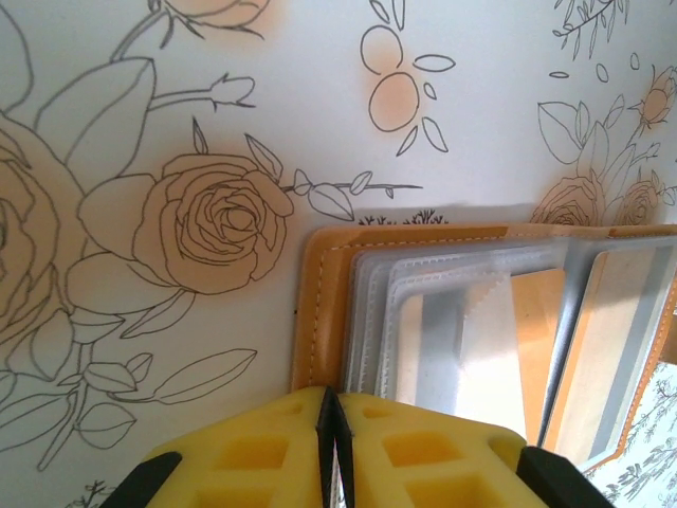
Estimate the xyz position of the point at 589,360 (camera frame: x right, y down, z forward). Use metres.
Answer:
(0.080, 0.034, 0.132)

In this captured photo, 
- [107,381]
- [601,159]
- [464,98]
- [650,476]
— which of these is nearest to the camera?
[107,381]

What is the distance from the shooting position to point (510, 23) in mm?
93

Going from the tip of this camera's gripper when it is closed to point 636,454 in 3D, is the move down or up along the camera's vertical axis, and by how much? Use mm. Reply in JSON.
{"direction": "down", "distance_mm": 76}

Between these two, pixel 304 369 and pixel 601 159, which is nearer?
pixel 304 369

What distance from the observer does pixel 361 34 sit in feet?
0.25

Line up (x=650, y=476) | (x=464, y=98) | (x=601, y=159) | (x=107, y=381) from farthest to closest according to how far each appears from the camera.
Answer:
(x=650, y=476) > (x=601, y=159) > (x=464, y=98) > (x=107, y=381)

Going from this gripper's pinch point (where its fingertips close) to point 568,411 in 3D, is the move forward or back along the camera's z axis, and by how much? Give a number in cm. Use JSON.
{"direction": "forward", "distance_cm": 4.2}

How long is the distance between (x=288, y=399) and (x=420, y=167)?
0.06 m

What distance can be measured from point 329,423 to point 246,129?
0.06 metres

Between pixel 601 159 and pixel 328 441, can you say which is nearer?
pixel 328 441

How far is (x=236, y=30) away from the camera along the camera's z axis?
0.216 ft

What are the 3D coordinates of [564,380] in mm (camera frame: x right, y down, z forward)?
(69, 39, 127)

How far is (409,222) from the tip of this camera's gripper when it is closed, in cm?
4.4

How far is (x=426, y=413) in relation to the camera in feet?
0.25

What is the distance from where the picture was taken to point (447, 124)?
0.09 meters

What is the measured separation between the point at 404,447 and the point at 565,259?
0.244 feet

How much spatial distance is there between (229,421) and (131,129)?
5.1 cm

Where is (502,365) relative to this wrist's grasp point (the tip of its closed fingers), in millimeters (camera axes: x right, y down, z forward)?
(38, -7, 9)

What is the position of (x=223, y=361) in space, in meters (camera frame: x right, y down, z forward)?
(-0.024, 0.021, 0.082)

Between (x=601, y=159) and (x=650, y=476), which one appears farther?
(x=650, y=476)

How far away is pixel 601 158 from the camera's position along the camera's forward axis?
0.13 meters

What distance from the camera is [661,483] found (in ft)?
0.88

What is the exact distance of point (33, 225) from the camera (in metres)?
0.06

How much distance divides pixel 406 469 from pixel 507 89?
3.40 inches

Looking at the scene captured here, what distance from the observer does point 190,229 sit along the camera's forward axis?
0.07 metres

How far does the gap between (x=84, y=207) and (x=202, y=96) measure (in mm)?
25
